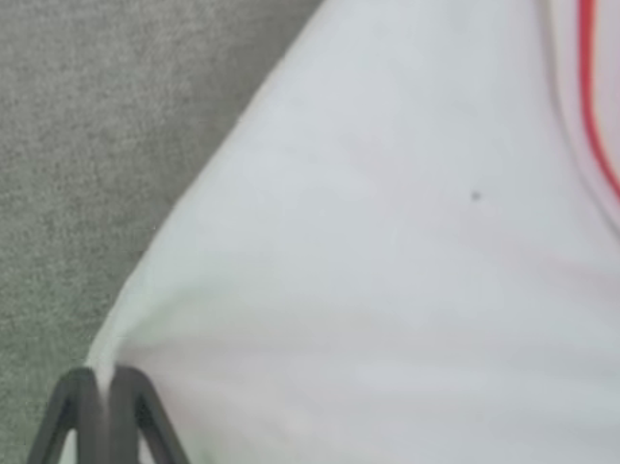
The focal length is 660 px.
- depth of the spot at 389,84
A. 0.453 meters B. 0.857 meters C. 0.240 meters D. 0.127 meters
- D
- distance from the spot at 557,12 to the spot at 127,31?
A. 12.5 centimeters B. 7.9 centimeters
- B
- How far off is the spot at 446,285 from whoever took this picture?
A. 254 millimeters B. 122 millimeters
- B
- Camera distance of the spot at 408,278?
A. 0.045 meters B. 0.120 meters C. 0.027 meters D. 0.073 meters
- B
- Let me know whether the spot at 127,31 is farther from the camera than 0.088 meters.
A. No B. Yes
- B
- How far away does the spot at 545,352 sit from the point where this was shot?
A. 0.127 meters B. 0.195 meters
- A
